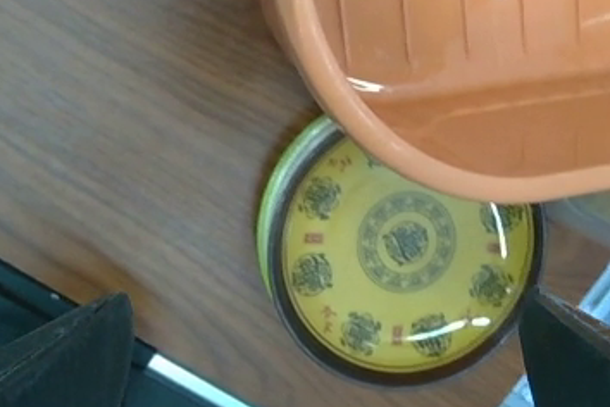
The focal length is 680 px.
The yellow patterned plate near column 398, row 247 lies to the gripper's right.
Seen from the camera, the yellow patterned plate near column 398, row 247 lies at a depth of 36.2 cm.
